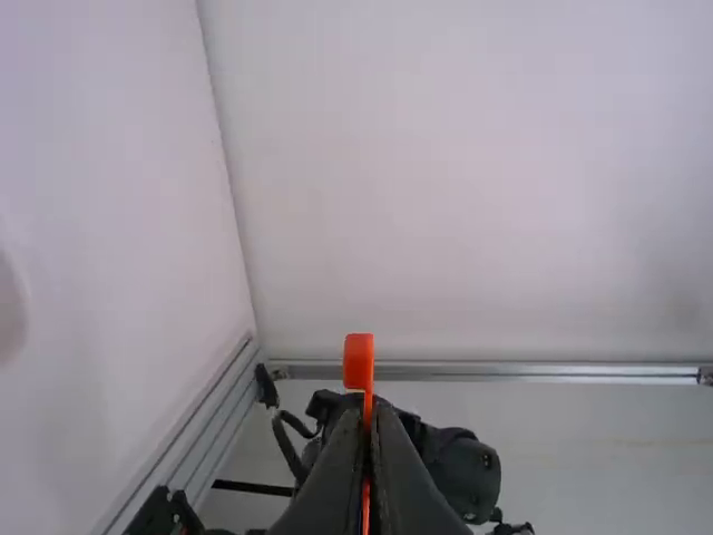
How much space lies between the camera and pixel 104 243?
55.2 cm

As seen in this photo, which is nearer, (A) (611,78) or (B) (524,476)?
(A) (611,78)

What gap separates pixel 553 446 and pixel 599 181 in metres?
0.604

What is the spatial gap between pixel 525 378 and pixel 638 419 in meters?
0.276

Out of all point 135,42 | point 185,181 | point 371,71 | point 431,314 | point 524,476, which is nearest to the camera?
point 135,42

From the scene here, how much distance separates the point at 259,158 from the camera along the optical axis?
0.893m

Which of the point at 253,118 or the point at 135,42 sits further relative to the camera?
the point at 253,118

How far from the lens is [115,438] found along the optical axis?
560mm

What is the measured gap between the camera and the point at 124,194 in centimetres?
59.2

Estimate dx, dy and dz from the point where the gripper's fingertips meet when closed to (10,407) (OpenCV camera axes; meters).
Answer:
(-0.350, 0.099, 0.329)

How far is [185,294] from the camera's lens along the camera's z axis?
0.734 m

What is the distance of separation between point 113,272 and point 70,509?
0.919 feet

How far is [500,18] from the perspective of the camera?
2.423 ft

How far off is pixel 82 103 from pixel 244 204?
1.383 feet

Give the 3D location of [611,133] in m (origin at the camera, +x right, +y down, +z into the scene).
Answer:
(0.442, -0.250, 0.777)

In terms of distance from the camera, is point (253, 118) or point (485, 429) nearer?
point (253, 118)

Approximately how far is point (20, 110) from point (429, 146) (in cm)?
62.0

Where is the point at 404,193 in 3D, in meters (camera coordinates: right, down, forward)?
(0.077, -0.156, 0.870)

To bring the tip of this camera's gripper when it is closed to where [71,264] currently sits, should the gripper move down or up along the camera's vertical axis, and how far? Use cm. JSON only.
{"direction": "up", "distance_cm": 4.3}

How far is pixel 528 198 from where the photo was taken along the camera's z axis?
83.8 cm

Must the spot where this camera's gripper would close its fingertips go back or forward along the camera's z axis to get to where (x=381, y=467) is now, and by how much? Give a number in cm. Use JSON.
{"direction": "back", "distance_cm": 2.7}

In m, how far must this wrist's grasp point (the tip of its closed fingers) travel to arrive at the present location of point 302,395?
0.995

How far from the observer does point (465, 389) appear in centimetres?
97.7

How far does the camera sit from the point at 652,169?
790 millimetres

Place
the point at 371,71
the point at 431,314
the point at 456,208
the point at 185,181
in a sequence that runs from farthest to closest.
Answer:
the point at 431,314, the point at 456,208, the point at 371,71, the point at 185,181

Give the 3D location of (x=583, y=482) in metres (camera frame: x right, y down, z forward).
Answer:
(0.506, 0.491, 1.005)

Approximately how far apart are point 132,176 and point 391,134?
18.10 inches
